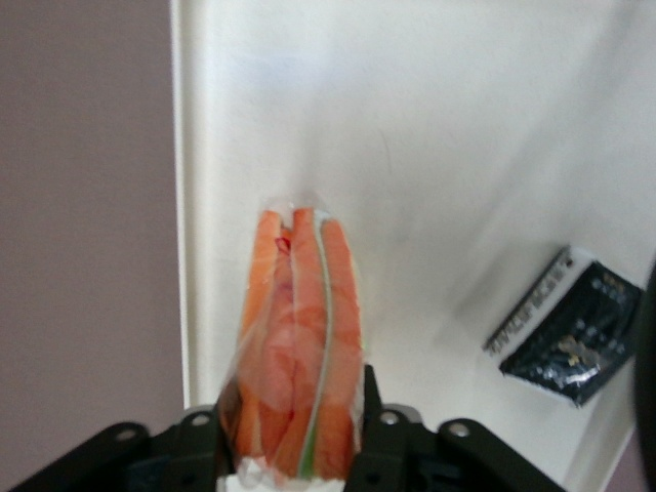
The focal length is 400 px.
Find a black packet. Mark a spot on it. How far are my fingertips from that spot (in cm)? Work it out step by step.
Where the fingertips would meet: pixel (307, 382), depth ≈ 15.5 cm
Black packet: pixel (579, 343), depth ≈ 19.1 cm
Forward = object depth − fingertip depth = 19.1 − 15.5 = 3.6 cm
Right of the fingertips ≈ 13.0 cm
Down from the fingertips ≈ -0.6 cm
Total distance = √(forward² + right² + down²) = √(3.6² + 13.0² + (-0.6)²) = 13.5 cm
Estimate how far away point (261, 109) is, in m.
0.178
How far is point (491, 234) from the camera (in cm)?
20.1
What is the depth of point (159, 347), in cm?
22.4
